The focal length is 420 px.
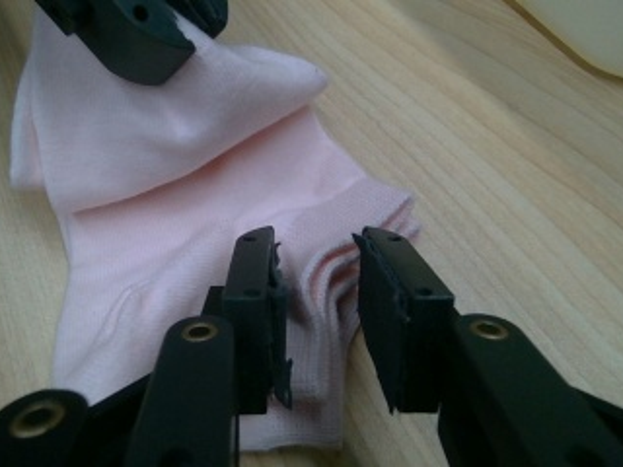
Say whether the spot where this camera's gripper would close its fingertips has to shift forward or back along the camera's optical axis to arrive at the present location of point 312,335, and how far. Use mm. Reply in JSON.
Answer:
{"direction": "back", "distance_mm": 25}

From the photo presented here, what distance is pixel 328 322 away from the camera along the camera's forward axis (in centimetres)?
9.0

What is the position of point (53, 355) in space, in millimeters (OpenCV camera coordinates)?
(-62, 29, 97)

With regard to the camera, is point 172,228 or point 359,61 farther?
point 359,61

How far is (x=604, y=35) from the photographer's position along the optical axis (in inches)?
5.95

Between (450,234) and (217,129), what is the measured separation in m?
0.075

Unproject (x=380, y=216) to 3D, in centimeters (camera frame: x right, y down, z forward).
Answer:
(1.6, -0.4, 10.3)

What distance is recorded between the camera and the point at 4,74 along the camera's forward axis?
0.482ft

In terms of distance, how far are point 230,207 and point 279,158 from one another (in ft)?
0.066

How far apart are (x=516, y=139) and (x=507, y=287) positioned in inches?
2.14

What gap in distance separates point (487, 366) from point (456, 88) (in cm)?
12.3

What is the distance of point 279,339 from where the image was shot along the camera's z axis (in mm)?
77

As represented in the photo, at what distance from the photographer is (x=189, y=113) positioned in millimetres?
103

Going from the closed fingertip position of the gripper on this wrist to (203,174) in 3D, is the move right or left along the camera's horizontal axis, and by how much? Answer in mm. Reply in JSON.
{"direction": "left", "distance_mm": 30}

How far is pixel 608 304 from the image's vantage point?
0.396 feet

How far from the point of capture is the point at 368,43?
16.4 cm

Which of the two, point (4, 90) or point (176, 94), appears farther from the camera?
point (4, 90)

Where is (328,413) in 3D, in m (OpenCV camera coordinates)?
(0.003, 0.036, 0.086)

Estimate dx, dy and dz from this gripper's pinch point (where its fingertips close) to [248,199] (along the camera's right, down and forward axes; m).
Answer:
(-0.018, -0.016, 0.000)

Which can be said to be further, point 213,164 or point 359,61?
point 359,61

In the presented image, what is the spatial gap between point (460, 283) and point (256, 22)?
0.125 meters

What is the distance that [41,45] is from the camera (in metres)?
0.104

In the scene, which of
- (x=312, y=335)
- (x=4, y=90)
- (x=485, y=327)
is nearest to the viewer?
(x=485, y=327)

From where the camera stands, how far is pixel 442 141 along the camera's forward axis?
0.472 ft

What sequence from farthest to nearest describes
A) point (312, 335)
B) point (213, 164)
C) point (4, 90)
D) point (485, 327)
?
1. point (4, 90)
2. point (213, 164)
3. point (312, 335)
4. point (485, 327)

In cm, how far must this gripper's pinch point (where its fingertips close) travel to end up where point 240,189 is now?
2.7

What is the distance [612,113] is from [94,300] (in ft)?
0.574
